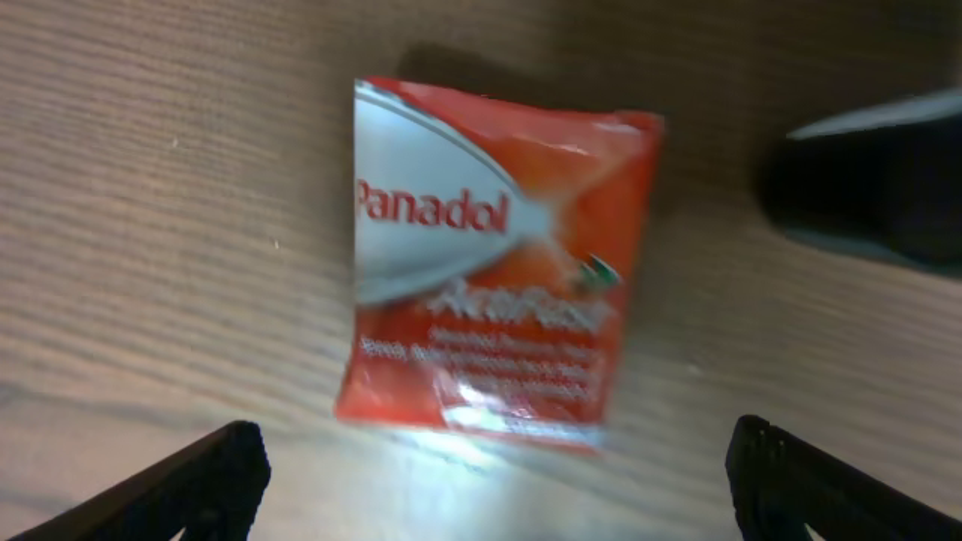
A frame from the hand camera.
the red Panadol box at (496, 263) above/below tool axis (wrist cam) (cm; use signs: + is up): 2.4
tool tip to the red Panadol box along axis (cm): 3.1
